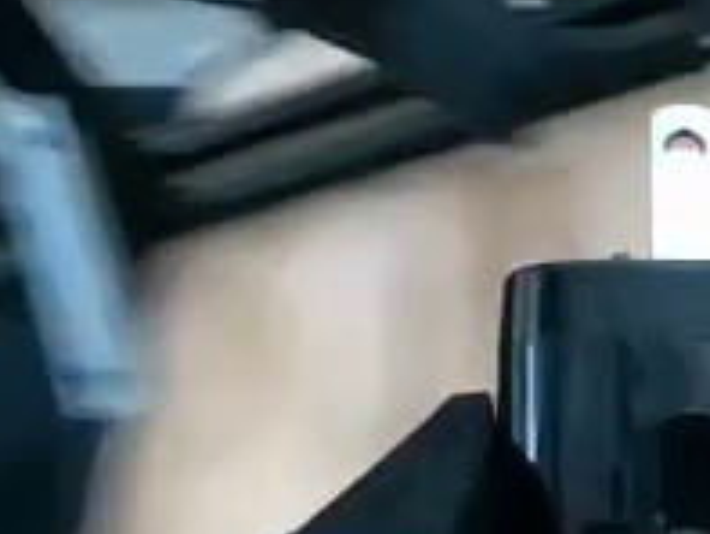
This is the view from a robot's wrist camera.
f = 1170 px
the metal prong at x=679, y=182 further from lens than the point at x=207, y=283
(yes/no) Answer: No
